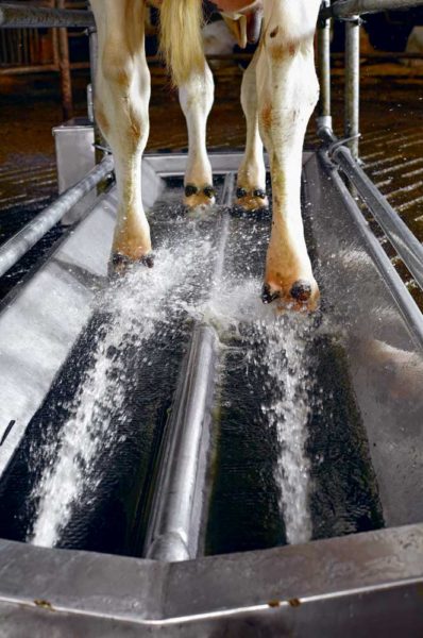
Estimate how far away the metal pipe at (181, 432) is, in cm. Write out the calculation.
Endpoints: (208, 325), (168, 562)
True span: about 29.1 cm
Span in the image = sqrt((208 - 168)^2 + (562 - 325)^2) = 240 px
Focal length: about 790 px
Depth = focal length * true span / span in the image = 790 * 29.1 / 240 = 95.8 cm
